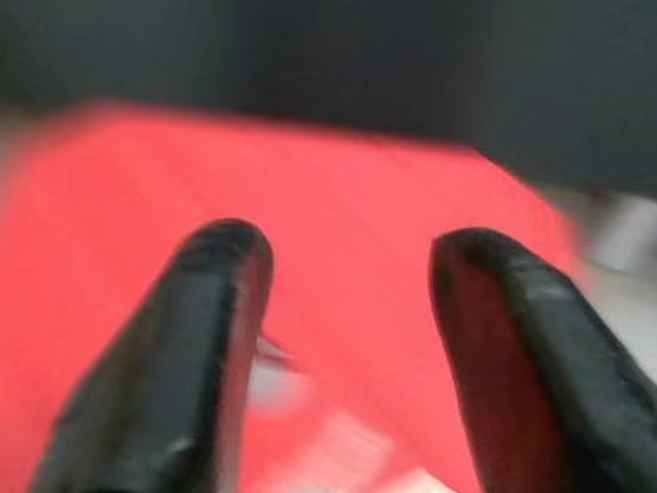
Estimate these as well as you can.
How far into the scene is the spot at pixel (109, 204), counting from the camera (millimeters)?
262 millimeters.
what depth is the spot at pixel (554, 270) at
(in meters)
0.073 meters.
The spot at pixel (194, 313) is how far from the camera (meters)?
0.066 meters.
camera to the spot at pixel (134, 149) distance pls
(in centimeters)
28.3 centimeters.
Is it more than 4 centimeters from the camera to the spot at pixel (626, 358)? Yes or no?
Yes.
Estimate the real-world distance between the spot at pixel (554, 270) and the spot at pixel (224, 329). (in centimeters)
4.0 centimeters.
